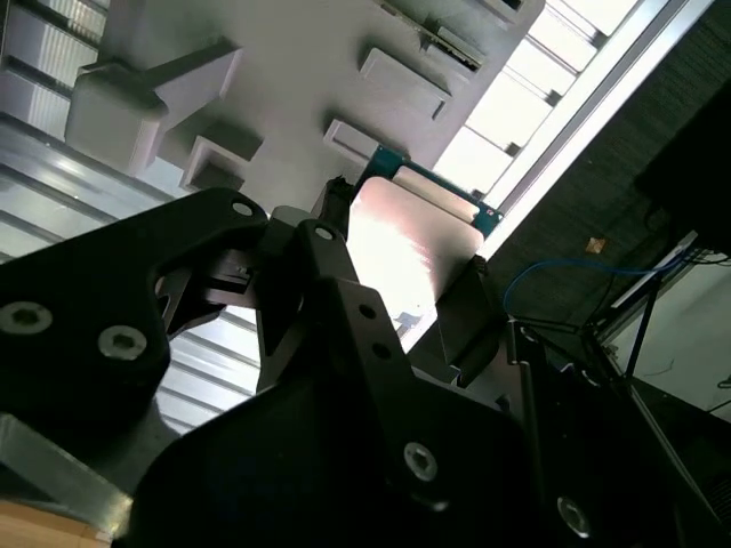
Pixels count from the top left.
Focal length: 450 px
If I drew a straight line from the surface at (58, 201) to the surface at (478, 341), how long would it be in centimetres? 34 centimetres
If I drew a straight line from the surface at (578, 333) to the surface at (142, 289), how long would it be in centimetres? 135 centimetres
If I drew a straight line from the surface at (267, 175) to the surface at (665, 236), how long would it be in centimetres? 128 centimetres
